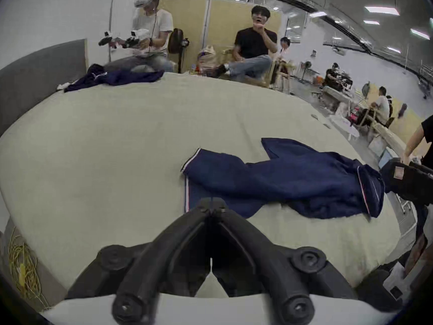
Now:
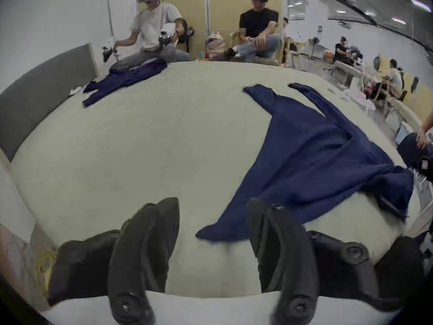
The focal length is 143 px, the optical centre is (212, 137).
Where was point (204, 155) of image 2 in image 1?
[168, 177]
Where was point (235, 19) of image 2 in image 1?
[232, 35]
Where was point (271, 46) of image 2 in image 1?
[261, 67]
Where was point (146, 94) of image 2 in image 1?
[127, 102]
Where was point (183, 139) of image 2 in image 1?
[151, 157]
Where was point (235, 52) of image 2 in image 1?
[226, 69]
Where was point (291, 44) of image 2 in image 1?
[283, 66]
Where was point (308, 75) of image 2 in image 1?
[293, 99]
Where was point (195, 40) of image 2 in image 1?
[189, 52]
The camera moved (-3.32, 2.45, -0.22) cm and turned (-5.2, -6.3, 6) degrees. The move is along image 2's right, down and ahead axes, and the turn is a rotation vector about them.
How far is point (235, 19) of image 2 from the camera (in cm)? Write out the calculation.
In image 1: (232, 35)
Lens distortion: too large to triangulate
Depth: about 143.8 cm
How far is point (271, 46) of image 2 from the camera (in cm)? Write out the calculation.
In image 1: (261, 67)
Lens distortion: too large to triangulate
Depth: about 105.5 cm
